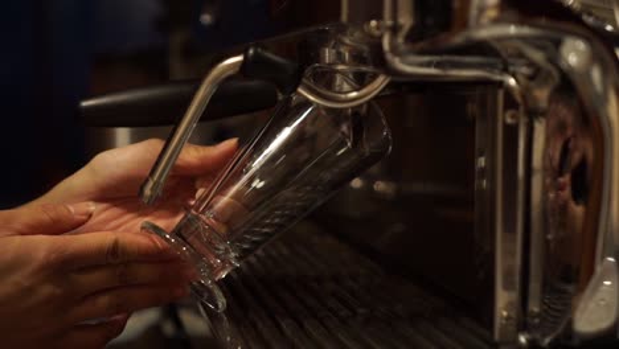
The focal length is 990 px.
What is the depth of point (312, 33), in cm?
50.9
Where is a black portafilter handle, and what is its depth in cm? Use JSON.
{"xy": [183, 94], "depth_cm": 58.2}
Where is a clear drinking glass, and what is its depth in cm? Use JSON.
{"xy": [275, 185], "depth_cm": 56.7}
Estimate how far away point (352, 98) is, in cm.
50.6
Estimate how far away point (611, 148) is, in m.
0.44
